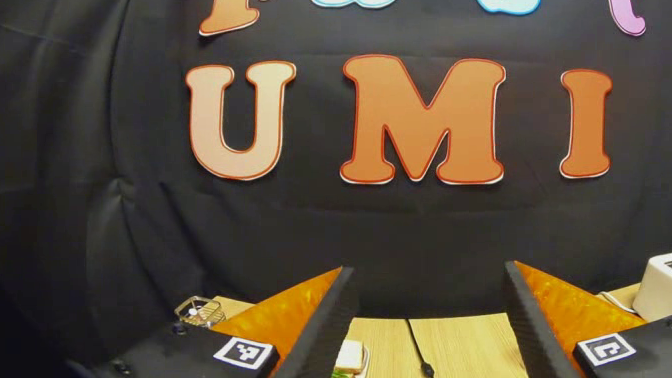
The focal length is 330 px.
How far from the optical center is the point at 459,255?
704mm

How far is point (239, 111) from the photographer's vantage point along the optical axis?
731 millimetres

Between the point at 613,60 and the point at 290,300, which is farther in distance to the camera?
the point at 613,60

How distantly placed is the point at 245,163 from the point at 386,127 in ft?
1.146

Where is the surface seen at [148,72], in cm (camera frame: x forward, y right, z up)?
(74.9, -56.5, 32.2)

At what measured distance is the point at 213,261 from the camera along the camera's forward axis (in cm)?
86.5

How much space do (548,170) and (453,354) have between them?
51.4cm

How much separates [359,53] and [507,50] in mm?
341

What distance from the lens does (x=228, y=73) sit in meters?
0.713

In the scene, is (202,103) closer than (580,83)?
No

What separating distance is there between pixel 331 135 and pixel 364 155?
0.289ft

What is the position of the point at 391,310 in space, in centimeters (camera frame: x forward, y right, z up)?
(77.8, 12.1, -36.6)

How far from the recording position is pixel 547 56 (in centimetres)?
54.9

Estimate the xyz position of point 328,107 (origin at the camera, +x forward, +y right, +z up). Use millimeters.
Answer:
(681, -20, 200)

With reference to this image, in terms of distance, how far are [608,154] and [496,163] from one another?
31.2cm

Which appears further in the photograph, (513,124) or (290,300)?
(513,124)

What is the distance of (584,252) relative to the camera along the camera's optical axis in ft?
2.037

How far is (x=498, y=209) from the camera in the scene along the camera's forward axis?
0.660 m

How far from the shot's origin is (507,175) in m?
0.636

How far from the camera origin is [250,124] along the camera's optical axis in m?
0.732

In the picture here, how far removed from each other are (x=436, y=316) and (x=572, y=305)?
0.763 metres
